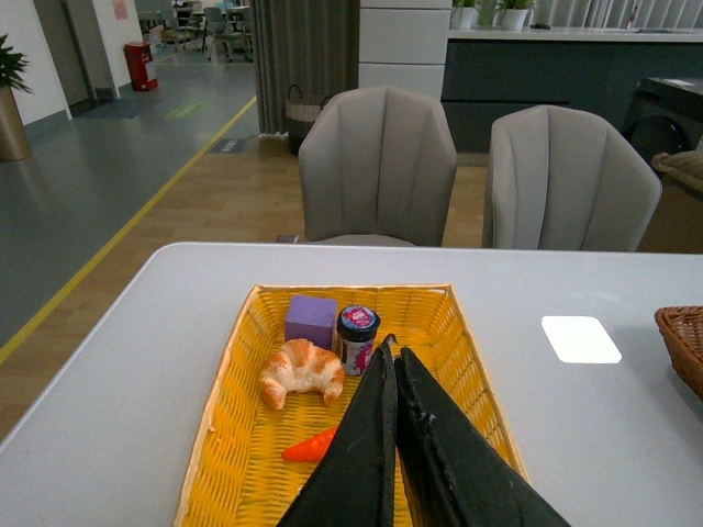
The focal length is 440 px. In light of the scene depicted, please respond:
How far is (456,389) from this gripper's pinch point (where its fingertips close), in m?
0.428

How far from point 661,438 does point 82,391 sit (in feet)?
2.219

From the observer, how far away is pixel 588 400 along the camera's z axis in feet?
1.726

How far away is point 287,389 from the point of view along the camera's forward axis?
491 millimetres

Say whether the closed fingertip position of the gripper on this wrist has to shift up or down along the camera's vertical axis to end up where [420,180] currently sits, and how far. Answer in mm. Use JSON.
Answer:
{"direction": "up", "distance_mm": 260}

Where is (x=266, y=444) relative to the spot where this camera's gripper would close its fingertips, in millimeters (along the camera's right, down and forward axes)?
(-97, 162, 354)

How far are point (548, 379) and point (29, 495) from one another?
584 mm

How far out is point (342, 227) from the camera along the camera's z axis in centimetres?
133.7

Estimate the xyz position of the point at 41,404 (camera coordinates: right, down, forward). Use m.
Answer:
(-0.368, 0.161, 0.515)

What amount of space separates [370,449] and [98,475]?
0.484m

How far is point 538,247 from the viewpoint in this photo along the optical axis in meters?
1.137

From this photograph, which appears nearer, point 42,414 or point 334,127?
point 42,414

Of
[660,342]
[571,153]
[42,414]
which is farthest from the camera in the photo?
[571,153]

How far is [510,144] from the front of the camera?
3.419 feet

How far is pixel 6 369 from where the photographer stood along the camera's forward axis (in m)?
1.552

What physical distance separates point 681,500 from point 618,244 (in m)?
0.799

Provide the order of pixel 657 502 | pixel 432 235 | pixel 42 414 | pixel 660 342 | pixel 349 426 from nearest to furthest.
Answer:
pixel 349 426, pixel 657 502, pixel 42 414, pixel 660 342, pixel 432 235

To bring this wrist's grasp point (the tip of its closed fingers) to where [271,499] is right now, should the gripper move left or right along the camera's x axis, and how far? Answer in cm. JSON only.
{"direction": "left", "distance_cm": 8.2}

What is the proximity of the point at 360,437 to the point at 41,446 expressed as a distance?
1.788 ft

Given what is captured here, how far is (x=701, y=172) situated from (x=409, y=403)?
2.008 metres

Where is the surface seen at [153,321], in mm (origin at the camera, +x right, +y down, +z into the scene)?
(-296, 78, 652)

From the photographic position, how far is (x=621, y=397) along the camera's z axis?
1.740 feet

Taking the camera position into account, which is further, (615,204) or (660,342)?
(615,204)

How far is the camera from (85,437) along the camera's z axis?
0.476 metres

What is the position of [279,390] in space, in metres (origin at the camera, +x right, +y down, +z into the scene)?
(-0.079, 0.134, 0.482)

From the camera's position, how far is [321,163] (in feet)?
3.916

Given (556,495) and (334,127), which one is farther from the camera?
(334,127)
